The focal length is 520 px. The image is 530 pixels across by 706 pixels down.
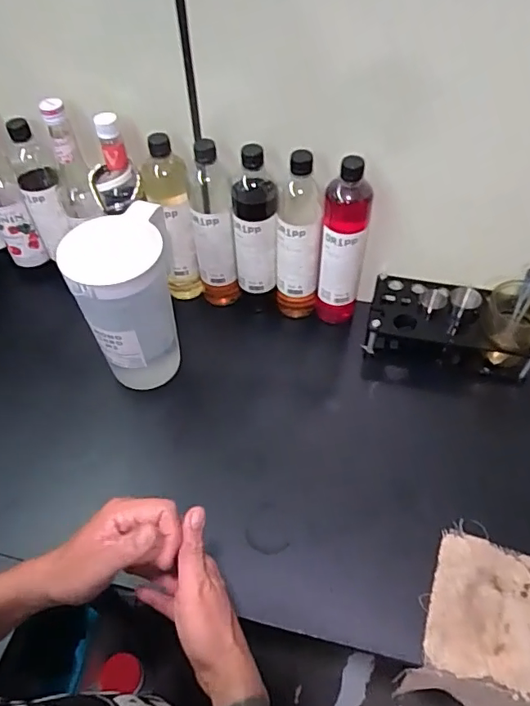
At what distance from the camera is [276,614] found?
595 millimetres

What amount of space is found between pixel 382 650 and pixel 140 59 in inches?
32.57

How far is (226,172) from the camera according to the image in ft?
2.442

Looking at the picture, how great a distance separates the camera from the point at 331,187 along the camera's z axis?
69.0cm

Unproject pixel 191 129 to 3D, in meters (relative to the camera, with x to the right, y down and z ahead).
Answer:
(-0.114, -0.348, 0.812)

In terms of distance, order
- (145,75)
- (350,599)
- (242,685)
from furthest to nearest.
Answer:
(145,75) > (350,599) > (242,685)

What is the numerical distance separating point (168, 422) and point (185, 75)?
0.500m

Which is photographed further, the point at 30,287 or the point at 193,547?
the point at 30,287

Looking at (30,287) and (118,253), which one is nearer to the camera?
(118,253)

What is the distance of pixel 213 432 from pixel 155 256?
0.853 ft

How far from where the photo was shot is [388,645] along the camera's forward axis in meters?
0.575

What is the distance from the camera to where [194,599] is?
1.356 feet

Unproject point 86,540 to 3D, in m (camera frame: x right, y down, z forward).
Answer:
(-0.142, 0.149, 0.416)

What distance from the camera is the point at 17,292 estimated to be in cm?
90.0

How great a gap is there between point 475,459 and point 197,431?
0.384 meters

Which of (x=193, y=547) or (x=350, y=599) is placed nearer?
(x=193, y=547)

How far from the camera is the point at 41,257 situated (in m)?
0.892

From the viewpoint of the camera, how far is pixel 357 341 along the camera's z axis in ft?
2.708

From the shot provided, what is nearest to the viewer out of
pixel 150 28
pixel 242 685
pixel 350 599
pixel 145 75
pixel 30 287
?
pixel 242 685

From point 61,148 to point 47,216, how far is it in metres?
0.128

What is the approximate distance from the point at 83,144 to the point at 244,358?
1.251 feet

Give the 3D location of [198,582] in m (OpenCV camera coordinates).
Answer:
(-0.053, 0.183, 0.417)

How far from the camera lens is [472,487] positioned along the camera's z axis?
27.11 inches
